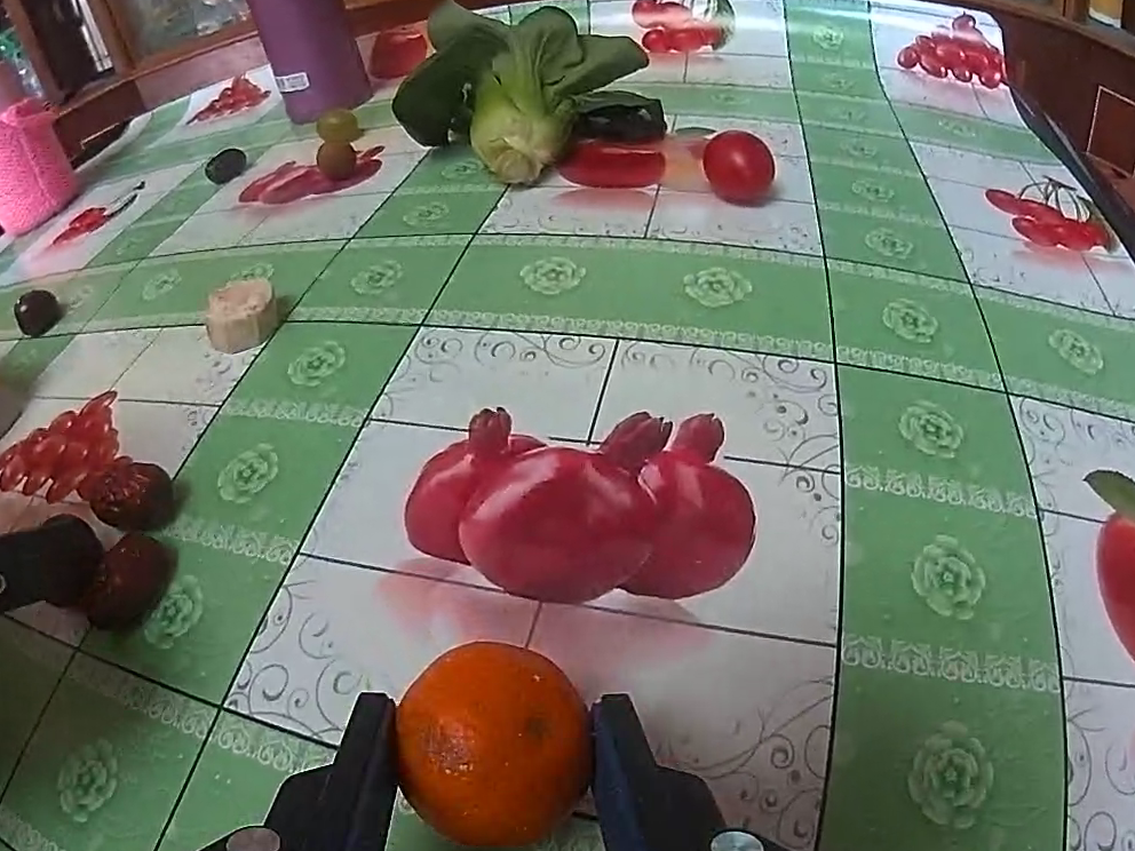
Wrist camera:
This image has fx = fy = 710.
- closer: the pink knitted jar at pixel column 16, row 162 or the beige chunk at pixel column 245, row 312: beige chunk
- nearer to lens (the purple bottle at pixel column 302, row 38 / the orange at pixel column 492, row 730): orange
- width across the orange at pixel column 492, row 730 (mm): 31
